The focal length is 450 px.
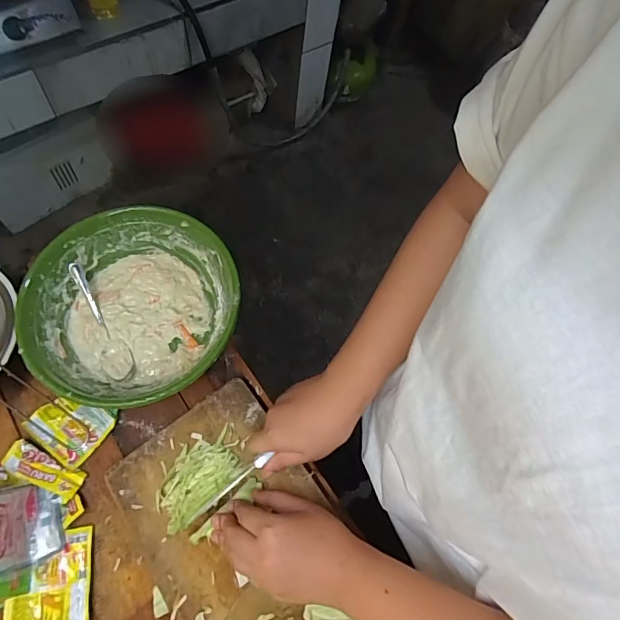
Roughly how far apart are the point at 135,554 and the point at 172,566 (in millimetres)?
43

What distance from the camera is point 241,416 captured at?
0.508m

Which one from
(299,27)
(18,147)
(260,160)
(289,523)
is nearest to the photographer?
(289,523)

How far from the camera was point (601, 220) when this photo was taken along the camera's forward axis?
0.198 m

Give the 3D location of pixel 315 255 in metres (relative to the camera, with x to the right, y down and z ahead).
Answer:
(0.013, -0.187, 1.466)

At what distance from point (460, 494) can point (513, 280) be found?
0.151m

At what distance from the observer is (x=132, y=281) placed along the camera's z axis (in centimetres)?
55.2

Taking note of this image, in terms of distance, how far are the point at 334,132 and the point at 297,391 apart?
62.07 inches

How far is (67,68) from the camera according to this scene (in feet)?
3.150

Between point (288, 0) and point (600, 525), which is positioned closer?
point (600, 525)

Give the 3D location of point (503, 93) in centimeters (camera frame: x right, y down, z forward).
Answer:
(11.5, -13.1, 27.0)

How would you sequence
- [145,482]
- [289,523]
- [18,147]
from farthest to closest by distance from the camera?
[18,147] > [145,482] > [289,523]

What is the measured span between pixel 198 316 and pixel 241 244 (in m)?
0.903

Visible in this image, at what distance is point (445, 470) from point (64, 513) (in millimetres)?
387

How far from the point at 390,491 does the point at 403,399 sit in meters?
0.109

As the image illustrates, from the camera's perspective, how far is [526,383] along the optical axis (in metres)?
0.227

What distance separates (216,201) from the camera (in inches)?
62.35

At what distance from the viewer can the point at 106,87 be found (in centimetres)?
104.8

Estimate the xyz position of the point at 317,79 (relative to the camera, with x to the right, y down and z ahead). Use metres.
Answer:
(0.025, -0.851, 1.572)

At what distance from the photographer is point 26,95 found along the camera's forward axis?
93.8 centimetres

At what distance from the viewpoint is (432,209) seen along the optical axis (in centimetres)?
39.7

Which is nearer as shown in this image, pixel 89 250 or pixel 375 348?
pixel 375 348

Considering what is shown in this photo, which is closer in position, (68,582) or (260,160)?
(68,582)
